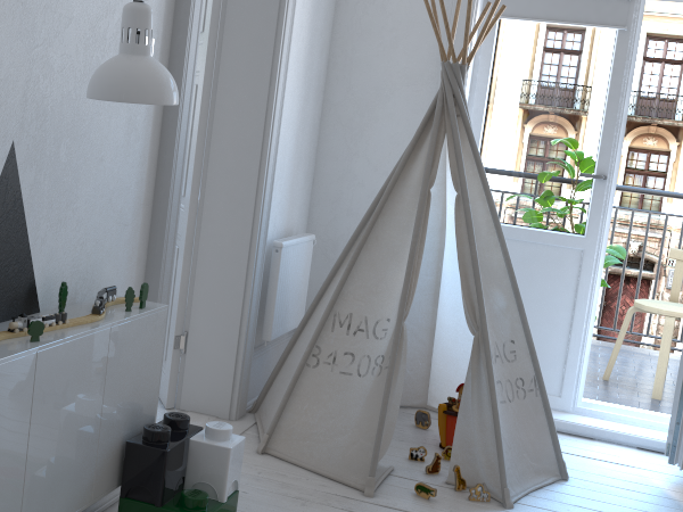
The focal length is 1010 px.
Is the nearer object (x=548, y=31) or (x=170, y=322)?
(x=170, y=322)

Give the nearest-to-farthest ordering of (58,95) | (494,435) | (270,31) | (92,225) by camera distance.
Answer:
1. (58,95)
2. (92,225)
3. (494,435)
4. (270,31)

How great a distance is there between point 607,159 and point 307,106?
4.21 feet

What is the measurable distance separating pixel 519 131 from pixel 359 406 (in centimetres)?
159

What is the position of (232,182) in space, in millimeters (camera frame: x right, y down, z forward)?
(-407, -275, 3751)

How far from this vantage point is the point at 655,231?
2560cm

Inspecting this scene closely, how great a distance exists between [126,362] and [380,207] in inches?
54.1

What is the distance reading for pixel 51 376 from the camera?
2156 millimetres

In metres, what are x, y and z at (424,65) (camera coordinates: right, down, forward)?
(0.35, -0.82, 4.35)

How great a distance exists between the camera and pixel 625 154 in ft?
84.3

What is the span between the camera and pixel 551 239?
4404mm

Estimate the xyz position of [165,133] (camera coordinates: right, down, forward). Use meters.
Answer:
(-0.51, -0.35, 2.90)

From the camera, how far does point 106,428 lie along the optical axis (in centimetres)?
246

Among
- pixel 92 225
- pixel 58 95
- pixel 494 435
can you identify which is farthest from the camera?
pixel 494 435

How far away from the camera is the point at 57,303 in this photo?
248cm

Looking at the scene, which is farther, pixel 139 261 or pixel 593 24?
pixel 593 24

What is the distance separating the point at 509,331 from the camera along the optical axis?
12.0ft

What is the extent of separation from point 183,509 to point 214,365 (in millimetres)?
1305

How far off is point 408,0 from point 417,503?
7.16ft

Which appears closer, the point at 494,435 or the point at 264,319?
the point at 494,435

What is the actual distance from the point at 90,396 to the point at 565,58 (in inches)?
109

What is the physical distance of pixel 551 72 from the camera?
4.36 meters

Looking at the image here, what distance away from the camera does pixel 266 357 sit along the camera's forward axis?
420cm
